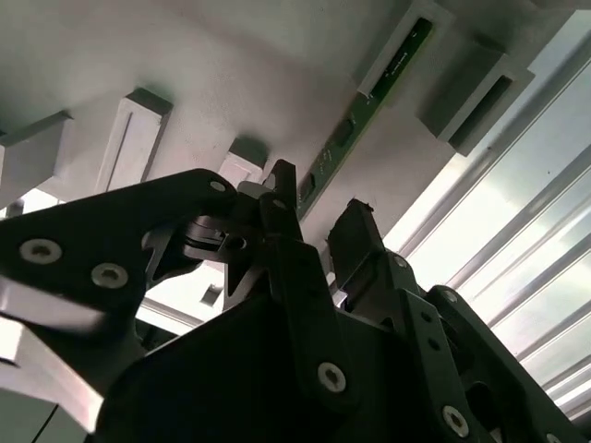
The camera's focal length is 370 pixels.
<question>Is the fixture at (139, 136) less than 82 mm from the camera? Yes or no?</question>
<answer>no</answer>
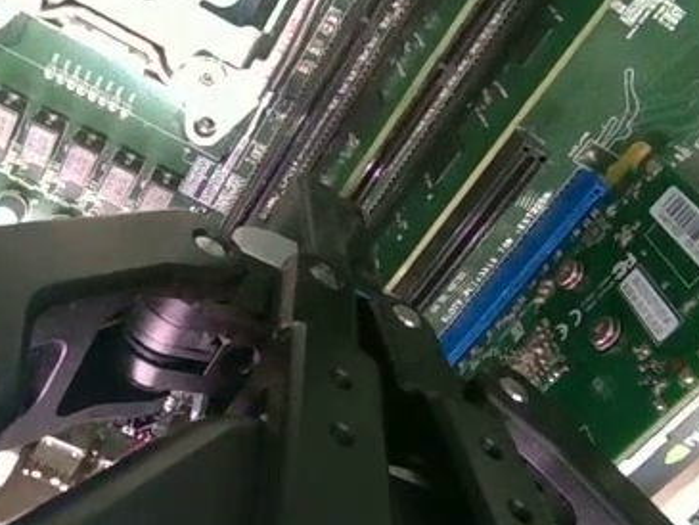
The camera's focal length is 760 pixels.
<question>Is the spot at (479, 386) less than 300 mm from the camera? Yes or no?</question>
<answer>yes</answer>
